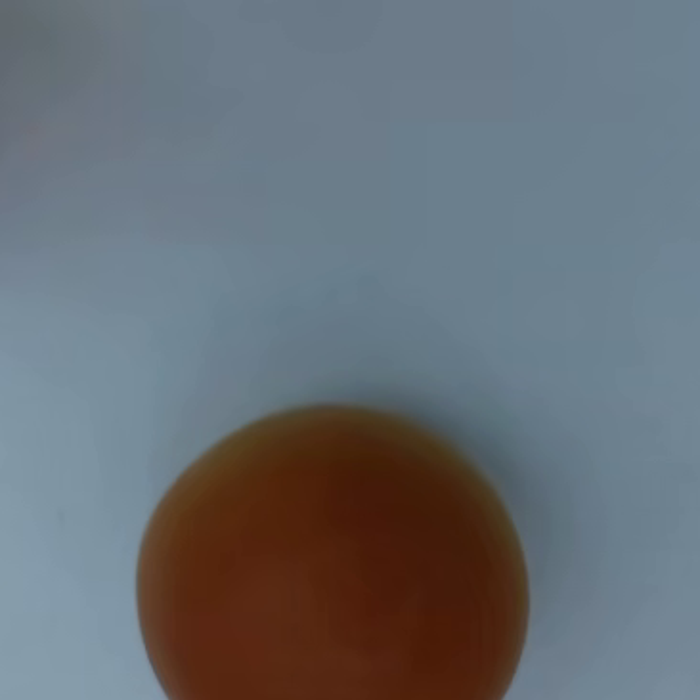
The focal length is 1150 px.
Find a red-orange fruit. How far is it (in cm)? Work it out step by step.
Location: (333, 574)
Edges: (138, 598), (526, 598)
Size in the image = 526 − 138 = 388 px
Actual size ≈ 6.9 cm
Depth = focal length × actual size / size in the image = 1150 × 6.9 / 388 = 20.5 cm
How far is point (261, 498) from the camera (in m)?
0.197
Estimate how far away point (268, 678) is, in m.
0.195
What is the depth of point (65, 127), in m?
0.212
